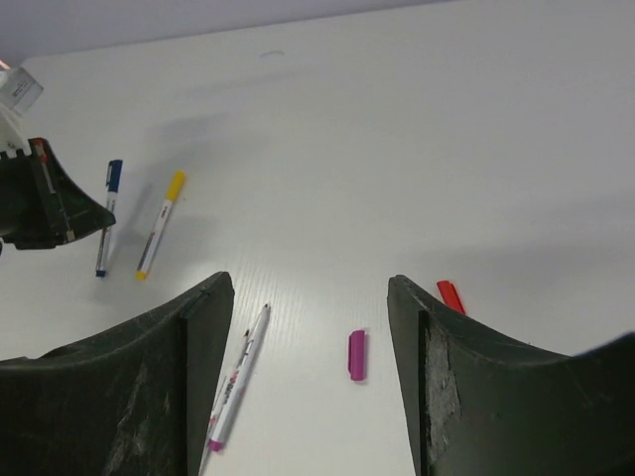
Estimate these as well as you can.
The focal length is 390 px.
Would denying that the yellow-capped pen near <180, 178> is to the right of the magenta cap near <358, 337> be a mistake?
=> no
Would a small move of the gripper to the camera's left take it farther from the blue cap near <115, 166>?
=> no
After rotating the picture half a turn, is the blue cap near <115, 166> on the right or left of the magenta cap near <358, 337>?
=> right
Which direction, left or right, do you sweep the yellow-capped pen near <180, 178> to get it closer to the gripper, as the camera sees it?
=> right
